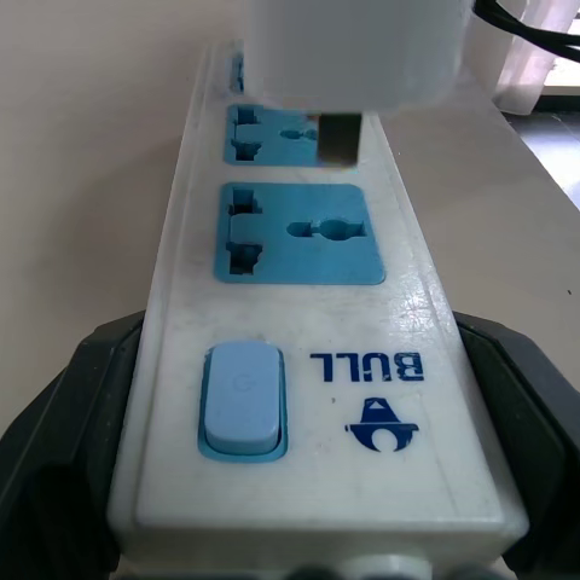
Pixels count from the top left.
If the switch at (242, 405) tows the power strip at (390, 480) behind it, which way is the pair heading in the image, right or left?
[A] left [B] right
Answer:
[A]
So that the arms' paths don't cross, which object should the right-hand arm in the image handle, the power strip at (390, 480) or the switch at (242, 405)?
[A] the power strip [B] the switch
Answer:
[A]
